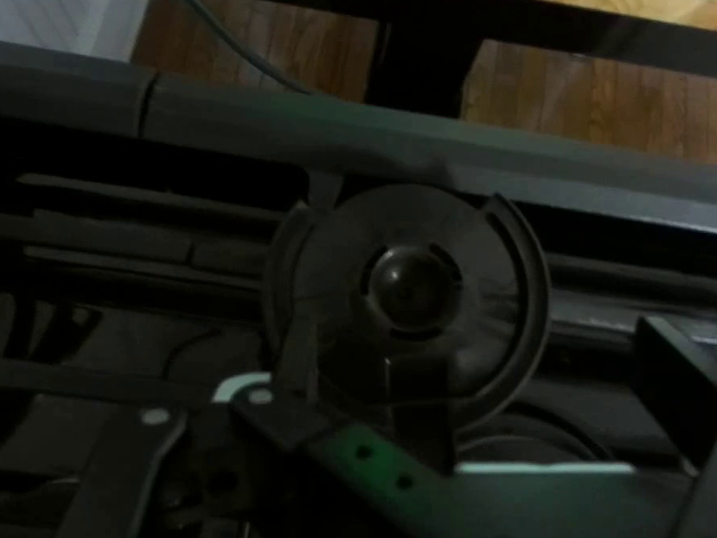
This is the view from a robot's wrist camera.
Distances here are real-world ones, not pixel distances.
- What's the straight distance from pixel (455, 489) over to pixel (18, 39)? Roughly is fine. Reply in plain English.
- ~1091 millimeters
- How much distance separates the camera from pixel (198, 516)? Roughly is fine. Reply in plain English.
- It's roughly 113 millimeters from the lens.
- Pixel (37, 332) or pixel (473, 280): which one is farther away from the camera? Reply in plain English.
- I'd go with pixel (37, 332).
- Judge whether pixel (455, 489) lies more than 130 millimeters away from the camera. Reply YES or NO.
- NO
